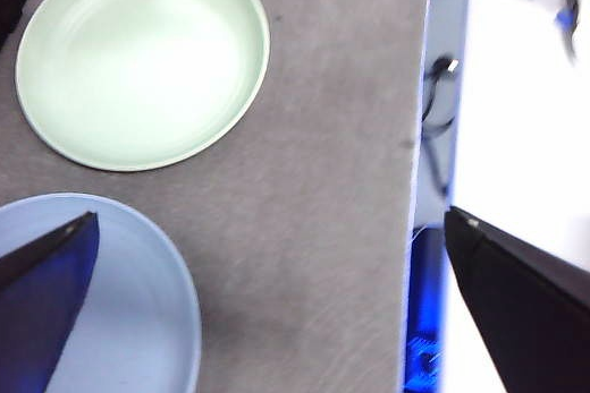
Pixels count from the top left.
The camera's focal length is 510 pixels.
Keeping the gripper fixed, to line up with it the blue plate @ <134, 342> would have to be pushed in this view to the right.
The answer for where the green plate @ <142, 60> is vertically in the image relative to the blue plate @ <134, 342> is up.
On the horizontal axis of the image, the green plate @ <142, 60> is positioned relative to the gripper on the left.
